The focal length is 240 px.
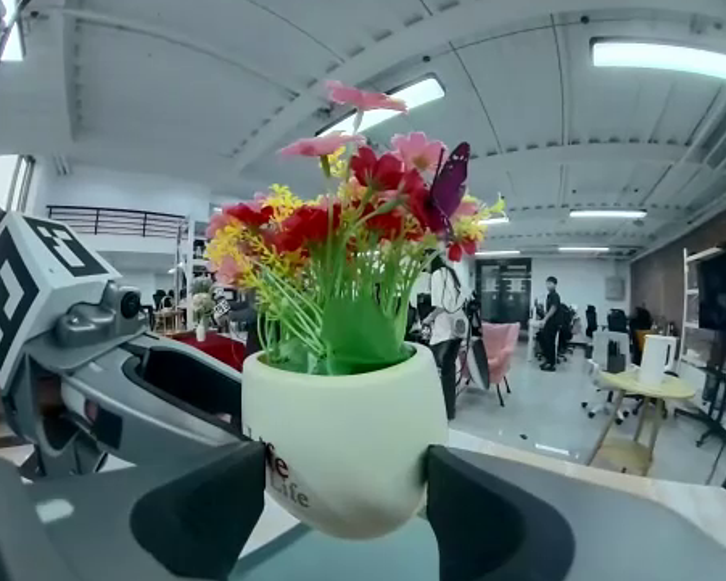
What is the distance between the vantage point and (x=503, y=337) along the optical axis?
2.671m

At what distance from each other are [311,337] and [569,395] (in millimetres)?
3643

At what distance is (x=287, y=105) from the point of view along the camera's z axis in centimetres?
203.0

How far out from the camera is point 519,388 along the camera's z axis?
2681 mm

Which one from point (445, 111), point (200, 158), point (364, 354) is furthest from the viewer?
point (200, 158)

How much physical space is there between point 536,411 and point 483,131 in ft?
9.800

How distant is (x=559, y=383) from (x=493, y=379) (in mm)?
1457

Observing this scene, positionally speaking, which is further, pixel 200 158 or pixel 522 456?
pixel 200 158

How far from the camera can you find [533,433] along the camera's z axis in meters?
1.644

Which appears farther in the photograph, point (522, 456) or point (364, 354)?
point (522, 456)

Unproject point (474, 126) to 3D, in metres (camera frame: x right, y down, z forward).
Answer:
(1.165, -1.752, 2.288)

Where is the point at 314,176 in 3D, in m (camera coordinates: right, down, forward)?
(-0.696, -1.716, 3.508)

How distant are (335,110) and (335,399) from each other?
2.779 meters

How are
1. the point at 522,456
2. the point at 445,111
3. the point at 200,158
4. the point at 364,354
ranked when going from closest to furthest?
the point at 364,354, the point at 522,456, the point at 445,111, the point at 200,158

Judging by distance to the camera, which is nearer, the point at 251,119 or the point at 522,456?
the point at 522,456

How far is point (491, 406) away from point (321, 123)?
345.9 centimetres

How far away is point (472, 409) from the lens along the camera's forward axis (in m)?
2.199

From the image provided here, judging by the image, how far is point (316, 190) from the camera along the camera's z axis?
13.107 ft

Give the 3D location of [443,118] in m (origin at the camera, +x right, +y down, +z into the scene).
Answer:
(0.817, -1.762, 2.234)

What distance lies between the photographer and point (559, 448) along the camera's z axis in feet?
4.534

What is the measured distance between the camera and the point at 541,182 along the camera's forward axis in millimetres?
3153

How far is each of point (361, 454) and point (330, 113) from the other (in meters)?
2.830

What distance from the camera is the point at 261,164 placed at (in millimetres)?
3081
